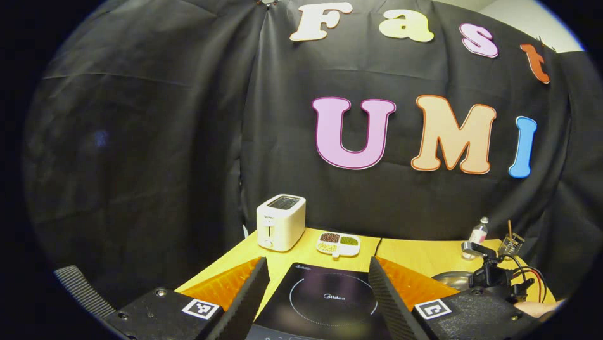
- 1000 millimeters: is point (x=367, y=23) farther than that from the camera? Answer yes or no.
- No
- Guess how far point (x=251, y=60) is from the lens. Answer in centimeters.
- 84.9 centimeters
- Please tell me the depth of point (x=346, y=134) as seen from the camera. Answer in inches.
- 29.3 inches
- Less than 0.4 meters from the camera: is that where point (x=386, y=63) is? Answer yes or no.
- No
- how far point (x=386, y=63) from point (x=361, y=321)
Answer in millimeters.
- 912 millimeters
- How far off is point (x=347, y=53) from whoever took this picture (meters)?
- 0.687 meters
